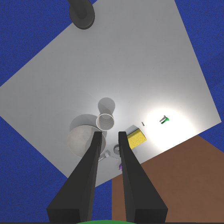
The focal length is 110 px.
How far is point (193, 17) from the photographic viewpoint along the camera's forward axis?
3.544 ft

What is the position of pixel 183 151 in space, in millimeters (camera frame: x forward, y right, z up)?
(909, 587, -329)

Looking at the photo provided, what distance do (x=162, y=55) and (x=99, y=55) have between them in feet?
0.85

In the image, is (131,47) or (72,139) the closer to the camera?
(131,47)

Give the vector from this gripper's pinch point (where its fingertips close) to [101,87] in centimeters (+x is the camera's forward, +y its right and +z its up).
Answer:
(36.5, -4.7, 13.8)

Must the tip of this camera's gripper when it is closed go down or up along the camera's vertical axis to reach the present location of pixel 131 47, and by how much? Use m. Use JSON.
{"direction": "up", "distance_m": 0.287}

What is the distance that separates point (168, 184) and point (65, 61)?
989 mm

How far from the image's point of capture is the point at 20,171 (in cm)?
170.1

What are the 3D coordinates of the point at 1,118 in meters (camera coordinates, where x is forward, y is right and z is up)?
(1.414, -1.418, -0.085)

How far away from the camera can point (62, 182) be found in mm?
1779

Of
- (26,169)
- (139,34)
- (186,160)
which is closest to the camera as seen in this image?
(139,34)

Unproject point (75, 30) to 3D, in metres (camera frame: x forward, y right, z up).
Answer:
(0.422, -0.142, 0.314)

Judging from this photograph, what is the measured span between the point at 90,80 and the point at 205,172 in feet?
2.95

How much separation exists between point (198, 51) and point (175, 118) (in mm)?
1112

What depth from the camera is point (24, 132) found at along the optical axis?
563 mm

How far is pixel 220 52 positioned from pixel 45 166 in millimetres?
2672

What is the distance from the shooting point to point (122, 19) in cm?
41.2

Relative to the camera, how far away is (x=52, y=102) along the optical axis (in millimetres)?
514

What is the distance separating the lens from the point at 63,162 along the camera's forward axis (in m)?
0.63

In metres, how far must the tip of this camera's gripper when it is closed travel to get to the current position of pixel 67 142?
0.44

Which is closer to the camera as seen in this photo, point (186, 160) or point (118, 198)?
point (186, 160)

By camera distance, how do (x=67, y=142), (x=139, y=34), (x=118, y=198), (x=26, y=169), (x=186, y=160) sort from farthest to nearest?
(x=26, y=169) > (x=118, y=198) > (x=186, y=160) > (x=67, y=142) > (x=139, y=34)

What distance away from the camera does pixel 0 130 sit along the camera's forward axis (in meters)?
1.47

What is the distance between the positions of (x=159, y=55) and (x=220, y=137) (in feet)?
5.87

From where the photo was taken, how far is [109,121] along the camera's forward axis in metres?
0.51

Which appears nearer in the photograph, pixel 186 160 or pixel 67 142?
pixel 67 142

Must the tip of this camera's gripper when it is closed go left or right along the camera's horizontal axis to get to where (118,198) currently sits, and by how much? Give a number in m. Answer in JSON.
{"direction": "right", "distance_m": 0.056}
